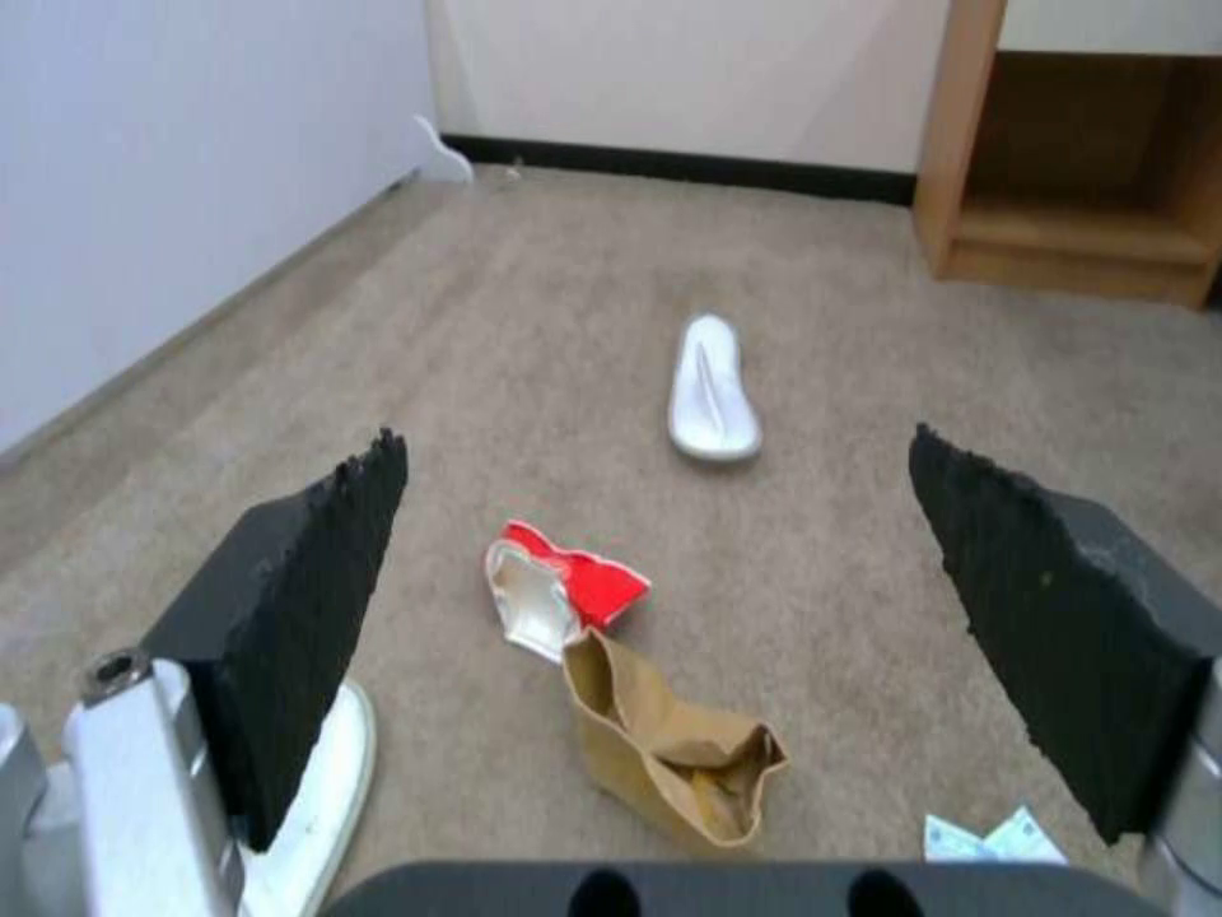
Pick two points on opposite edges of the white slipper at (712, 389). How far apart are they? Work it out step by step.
Physical span: about 9.6 cm
Endpoints: (671, 400), (742, 382)
Apparent span = sqrt((742 - 671)^2 + (400 - 382)^2) = 73 px
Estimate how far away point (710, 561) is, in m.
0.636
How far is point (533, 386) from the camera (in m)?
0.857
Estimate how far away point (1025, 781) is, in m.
0.476
